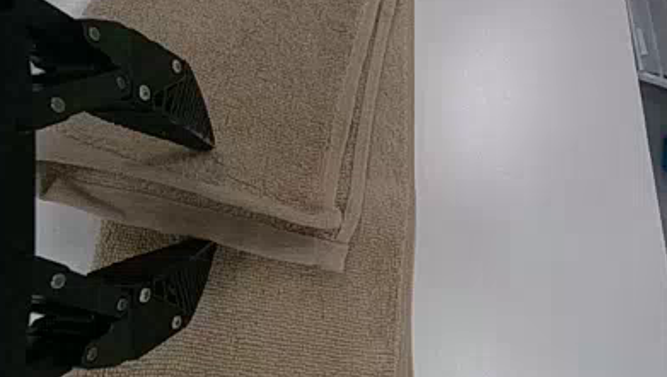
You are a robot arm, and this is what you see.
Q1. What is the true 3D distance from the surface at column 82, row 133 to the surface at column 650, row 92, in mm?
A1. 2204 mm

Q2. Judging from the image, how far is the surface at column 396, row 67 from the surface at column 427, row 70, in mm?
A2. 28 mm

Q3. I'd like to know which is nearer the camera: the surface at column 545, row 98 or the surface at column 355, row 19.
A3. the surface at column 355, row 19

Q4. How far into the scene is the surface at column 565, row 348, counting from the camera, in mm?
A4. 241 mm

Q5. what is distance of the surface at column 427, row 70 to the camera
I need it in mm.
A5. 273 mm

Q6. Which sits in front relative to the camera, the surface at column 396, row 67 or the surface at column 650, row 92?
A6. the surface at column 396, row 67

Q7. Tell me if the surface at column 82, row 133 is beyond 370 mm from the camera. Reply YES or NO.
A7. NO

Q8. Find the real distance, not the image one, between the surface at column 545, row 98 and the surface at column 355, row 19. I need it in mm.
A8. 170 mm

